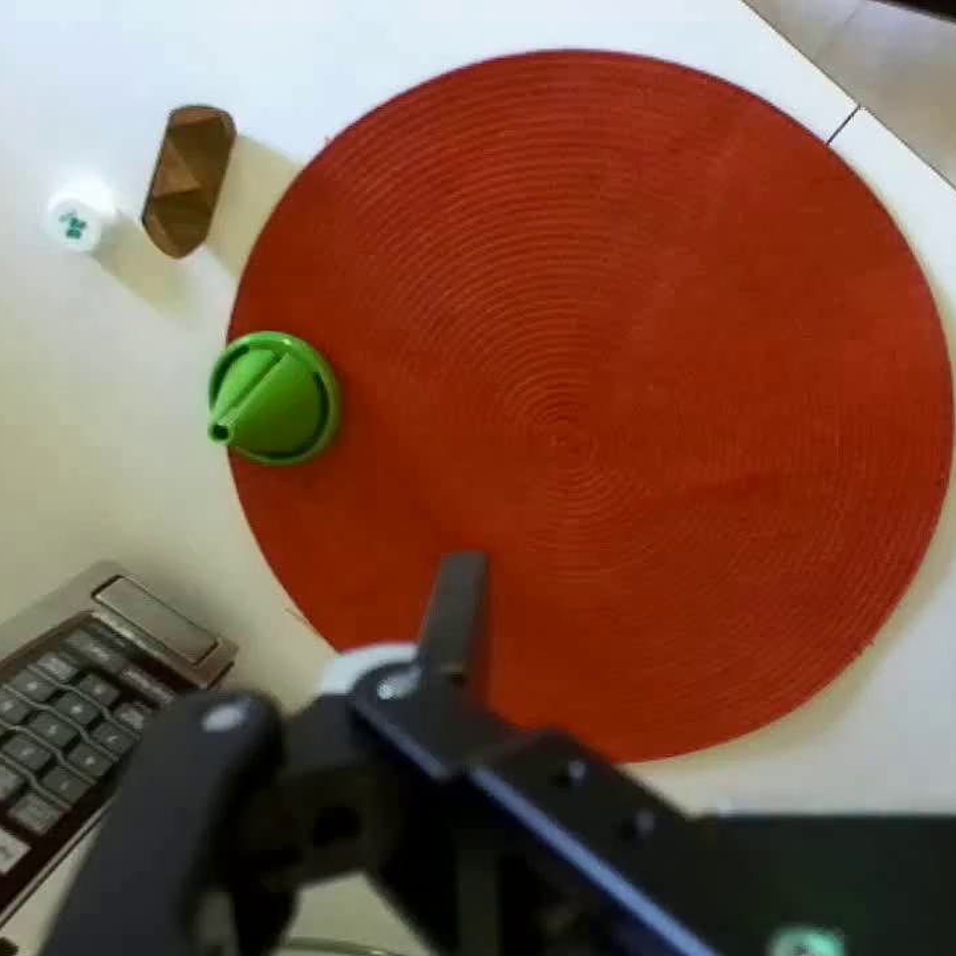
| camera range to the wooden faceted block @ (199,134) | 45.7 cm. |
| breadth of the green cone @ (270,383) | 6.2 cm. |
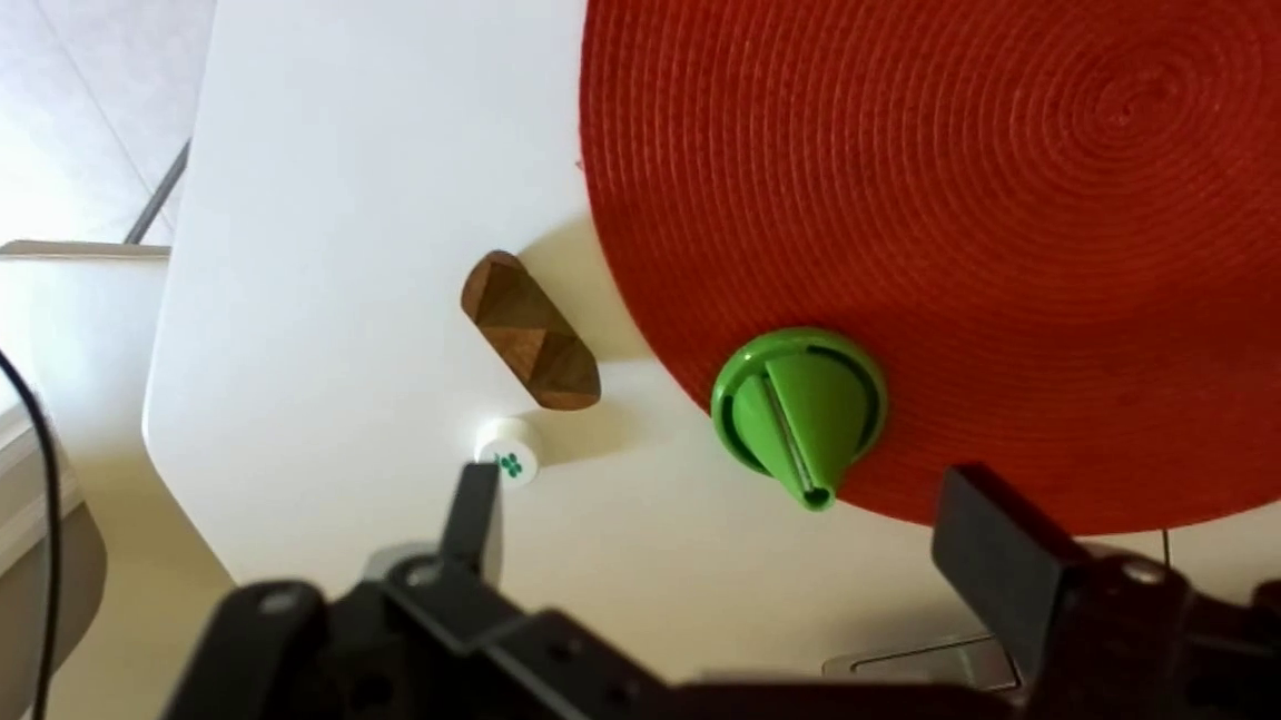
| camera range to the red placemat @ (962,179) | 29.4 cm. |
